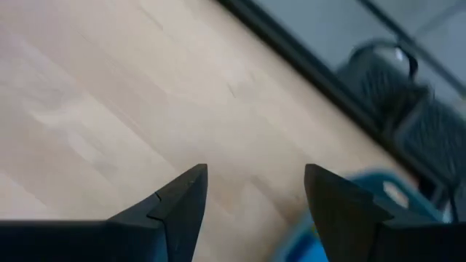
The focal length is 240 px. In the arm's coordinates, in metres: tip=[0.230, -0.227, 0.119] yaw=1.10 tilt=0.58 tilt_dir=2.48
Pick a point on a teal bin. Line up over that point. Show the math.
Teal bin: pixel (413, 198)
Where the gripper would land: (230, 176)
Error right in the image ≈ 0.149 m
Error up in the image ≈ -0.017 m
Image right, in the arm's axes = (cos(yaw), sin(yaw)) = (cos(1.10), sin(1.10)) = (0.454, 0.891)
Image up, in the arm's axes = (-sin(yaw), cos(yaw)) = (-0.891, 0.454)
Move = error right * image right + error up * image up = 0.149 * (0.454, 0.891) + (-0.017) * (-0.891, 0.454) = (0.083, 0.125) m
Goal = tip + move = (0.230, -0.227) + (0.083, 0.125) = (0.313, -0.102) m
Length of the move = sqrt(0.083^2 + 0.125^2) = 0.150 m
Lined up to begin with (within 0.02 m)? 0.150 >= 0.02, so no
